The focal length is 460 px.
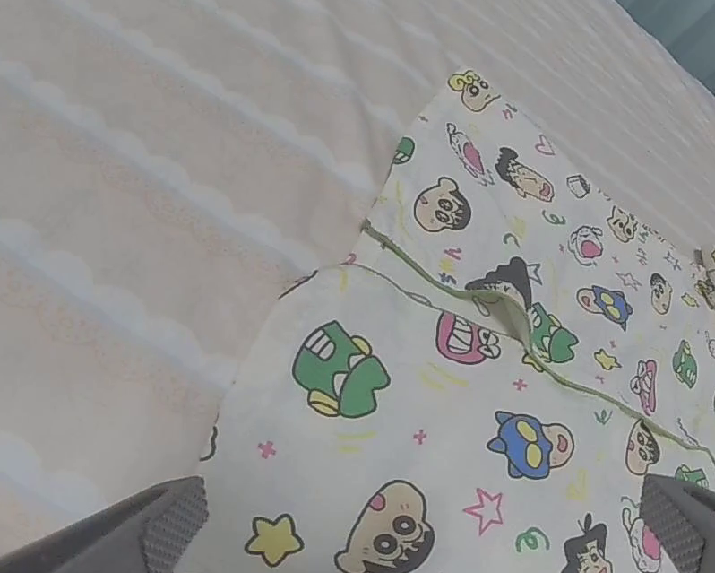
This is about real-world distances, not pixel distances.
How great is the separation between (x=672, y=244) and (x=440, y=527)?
44.0 cm

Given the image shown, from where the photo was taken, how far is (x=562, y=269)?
344 millimetres

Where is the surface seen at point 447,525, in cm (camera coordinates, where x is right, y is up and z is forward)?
(4.1, -11.6, 20.8)

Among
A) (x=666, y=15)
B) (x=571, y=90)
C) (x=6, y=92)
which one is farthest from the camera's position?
(x=666, y=15)

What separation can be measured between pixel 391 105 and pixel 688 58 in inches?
62.05

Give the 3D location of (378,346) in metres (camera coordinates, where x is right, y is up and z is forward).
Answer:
(0.010, -0.031, 0.241)

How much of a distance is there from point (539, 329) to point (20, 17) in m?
0.405

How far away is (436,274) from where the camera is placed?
11.09 inches

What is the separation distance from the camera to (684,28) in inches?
46.48

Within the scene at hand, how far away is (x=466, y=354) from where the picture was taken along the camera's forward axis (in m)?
0.261

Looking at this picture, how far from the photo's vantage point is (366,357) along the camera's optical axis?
0.236 meters

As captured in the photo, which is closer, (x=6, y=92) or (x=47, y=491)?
(x=47, y=491)

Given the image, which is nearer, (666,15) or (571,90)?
(571,90)

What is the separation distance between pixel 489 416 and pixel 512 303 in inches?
2.95

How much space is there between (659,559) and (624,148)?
1.596 ft

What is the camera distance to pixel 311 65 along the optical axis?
0.332 meters

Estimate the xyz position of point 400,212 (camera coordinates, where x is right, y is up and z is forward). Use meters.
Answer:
(0.026, 0.047, 0.291)

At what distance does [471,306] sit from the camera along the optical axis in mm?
286

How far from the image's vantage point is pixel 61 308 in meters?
0.188

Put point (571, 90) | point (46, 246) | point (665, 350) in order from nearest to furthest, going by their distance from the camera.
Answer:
1. point (46, 246)
2. point (665, 350)
3. point (571, 90)

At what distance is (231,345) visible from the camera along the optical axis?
0.706ft

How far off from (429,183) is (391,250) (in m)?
0.072
